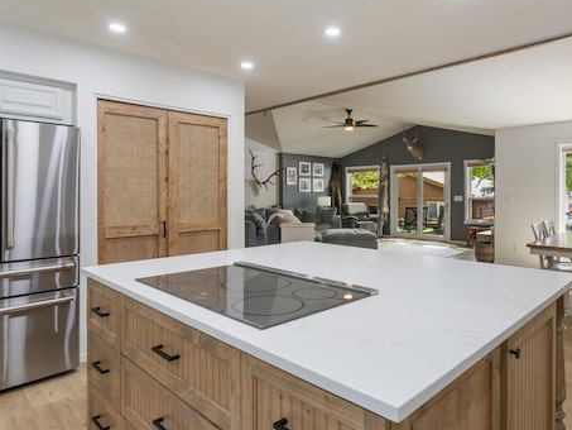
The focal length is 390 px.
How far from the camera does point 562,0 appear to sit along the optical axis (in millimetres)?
2130

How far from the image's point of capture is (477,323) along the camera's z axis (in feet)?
3.48

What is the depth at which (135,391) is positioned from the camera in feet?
5.21

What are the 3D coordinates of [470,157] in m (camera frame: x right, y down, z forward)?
(4.32, -1.35, 8.72)

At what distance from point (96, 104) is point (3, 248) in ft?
4.00

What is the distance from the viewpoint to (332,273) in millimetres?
1752

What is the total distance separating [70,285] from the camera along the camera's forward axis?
298cm

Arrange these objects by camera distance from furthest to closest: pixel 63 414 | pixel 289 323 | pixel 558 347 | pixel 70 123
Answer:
1. pixel 70 123
2. pixel 63 414
3. pixel 558 347
4. pixel 289 323

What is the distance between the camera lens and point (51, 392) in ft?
9.13

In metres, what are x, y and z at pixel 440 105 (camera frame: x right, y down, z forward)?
(2.39, -1.69, 5.77)

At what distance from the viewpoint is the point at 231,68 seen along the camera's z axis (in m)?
3.62

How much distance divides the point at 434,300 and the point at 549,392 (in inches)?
26.0

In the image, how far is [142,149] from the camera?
342 centimetres

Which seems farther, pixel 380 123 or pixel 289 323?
pixel 380 123

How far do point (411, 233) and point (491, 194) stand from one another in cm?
230

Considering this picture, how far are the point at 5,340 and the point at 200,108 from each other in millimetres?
2290

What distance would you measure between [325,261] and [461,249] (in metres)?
7.31

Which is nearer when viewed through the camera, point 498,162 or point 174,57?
point 174,57

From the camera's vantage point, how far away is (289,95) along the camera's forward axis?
464cm

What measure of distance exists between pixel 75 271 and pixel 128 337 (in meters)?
1.63

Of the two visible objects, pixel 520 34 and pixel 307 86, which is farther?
pixel 307 86

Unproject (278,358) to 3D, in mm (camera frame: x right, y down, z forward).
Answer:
(-14, 323, 909)

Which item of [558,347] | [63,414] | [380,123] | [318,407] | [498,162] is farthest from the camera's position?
[380,123]
